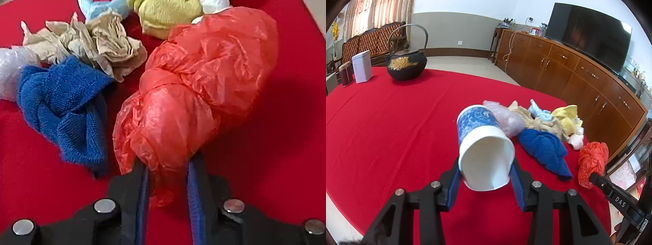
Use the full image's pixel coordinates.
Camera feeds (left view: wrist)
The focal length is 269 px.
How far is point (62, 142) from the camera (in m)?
0.15
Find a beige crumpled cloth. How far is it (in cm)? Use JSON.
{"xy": [89, 44], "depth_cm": 18.9}
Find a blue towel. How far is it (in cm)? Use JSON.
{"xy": [70, 103], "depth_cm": 16.8}
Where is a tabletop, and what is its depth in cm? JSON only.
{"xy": [316, 90], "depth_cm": 15.8}
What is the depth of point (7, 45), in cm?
32.9
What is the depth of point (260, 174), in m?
0.13
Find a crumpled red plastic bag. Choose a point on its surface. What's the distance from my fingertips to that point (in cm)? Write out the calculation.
Where the fingertips would meet: at (167, 159), depth ≈ 12.9 cm
Crumpled red plastic bag: at (198, 90), depth ≈ 10.6 cm
Forward = object depth - fingertip depth = 10.6 - 12.9 = -2.3 cm
Right of the fingertips ≈ 1.2 cm
Down from the fingertips ≈ -3.4 cm
Distance = √(forward² + right² + down²) = √((-2.3)² + 1.2² + (-3.4)²) = 4.3 cm
